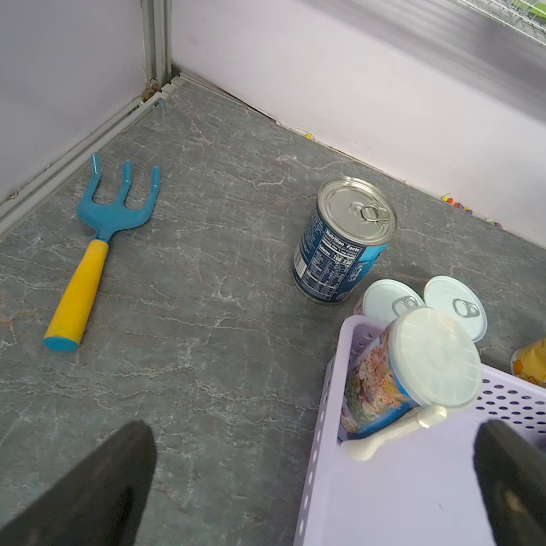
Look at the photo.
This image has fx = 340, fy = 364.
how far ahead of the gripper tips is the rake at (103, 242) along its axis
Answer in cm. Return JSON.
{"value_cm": 24.2}
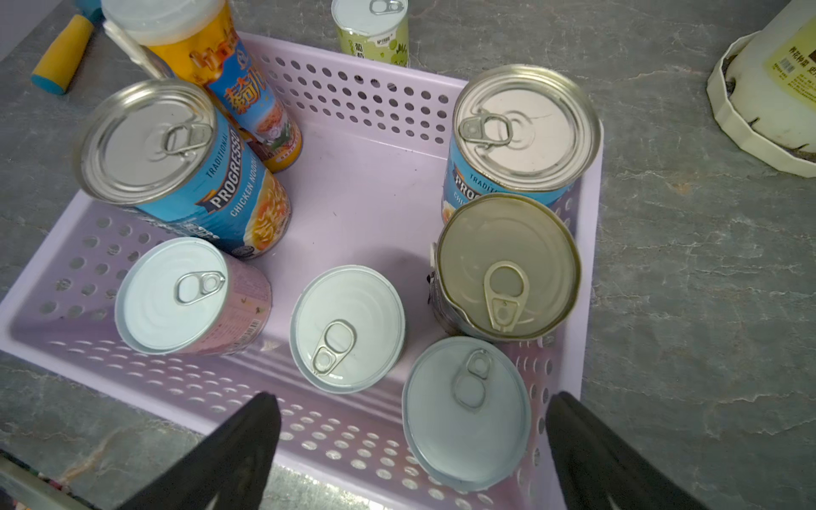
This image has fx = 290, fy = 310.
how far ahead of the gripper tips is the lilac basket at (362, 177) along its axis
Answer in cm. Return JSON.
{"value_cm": 22.1}
